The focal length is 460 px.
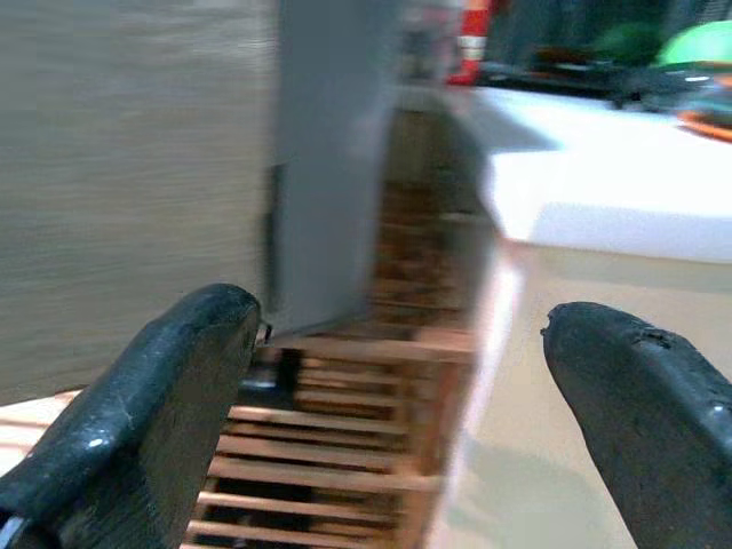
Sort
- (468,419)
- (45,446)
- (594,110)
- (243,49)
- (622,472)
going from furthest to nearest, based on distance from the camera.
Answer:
(594,110)
(468,419)
(243,49)
(622,472)
(45,446)

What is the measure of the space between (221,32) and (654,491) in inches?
10.08

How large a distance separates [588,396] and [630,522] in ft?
0.068

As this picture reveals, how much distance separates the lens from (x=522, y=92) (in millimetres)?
851

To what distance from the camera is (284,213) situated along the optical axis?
0.977 ft

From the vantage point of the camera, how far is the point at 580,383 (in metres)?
0.088

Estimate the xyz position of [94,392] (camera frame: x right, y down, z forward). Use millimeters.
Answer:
(-36, 17, 62)

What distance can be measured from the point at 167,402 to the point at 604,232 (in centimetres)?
28.0

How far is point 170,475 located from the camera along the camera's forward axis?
0.218 ft

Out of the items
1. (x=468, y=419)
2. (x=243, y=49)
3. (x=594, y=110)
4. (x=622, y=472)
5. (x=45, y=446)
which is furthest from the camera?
(x=594, y=110)

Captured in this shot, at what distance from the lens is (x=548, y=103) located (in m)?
0.785

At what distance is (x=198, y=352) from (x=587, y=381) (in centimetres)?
6.9

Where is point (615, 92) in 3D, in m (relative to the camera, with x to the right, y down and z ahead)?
(0.458, -0.325, 0.846)

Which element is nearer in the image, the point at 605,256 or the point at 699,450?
the point at 699,450

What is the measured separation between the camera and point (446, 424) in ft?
1.327

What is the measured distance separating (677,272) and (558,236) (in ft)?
0.266

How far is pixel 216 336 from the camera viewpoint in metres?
0.080

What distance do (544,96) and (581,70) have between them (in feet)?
0.478

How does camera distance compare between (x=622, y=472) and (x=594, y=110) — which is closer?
(x=622, y=472)

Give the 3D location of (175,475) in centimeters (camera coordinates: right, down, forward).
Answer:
(-2.8, 3.0, 6.8)

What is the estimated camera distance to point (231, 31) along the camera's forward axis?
0.777ft

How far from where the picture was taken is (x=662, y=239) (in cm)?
28.0

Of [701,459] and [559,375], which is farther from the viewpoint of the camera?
[559,375]
